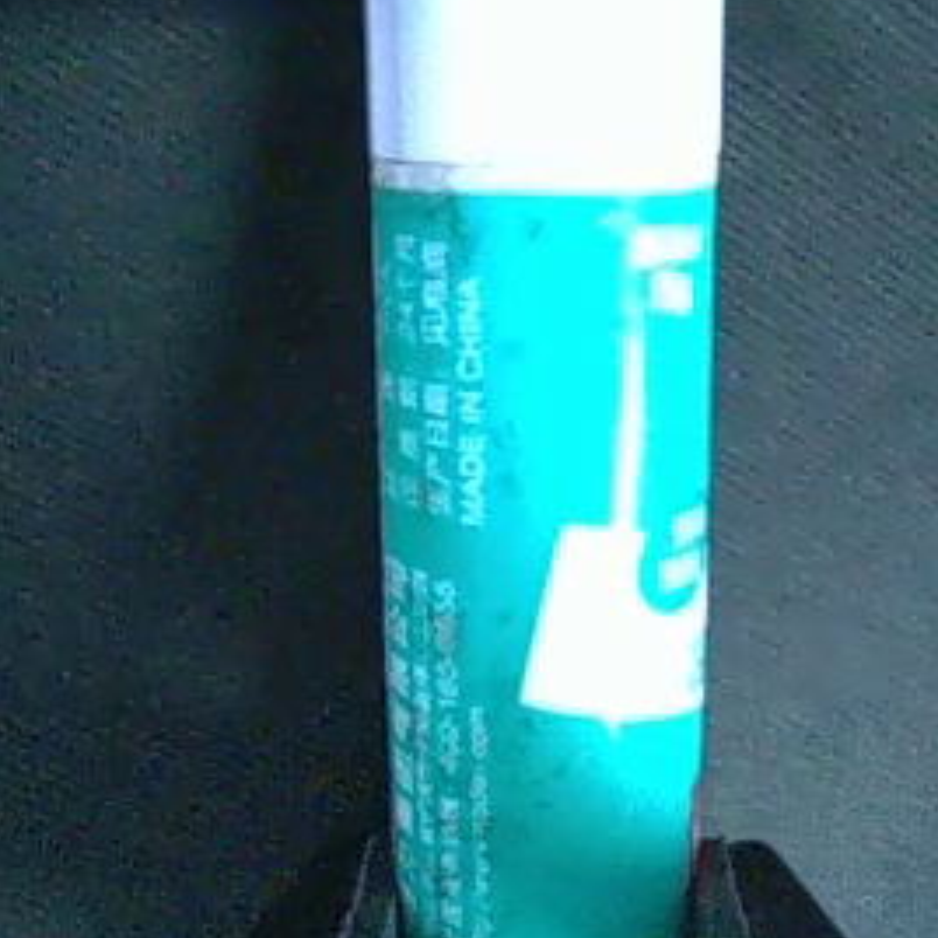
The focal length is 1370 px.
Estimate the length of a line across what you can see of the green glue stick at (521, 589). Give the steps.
Real size: about 1.9 cm
Edges: (386, 589), (705, 589)
Size in pixels = 705 - 386 = 319 px
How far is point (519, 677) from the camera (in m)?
0.08
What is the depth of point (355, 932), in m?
0.08
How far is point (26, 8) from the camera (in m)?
0.10
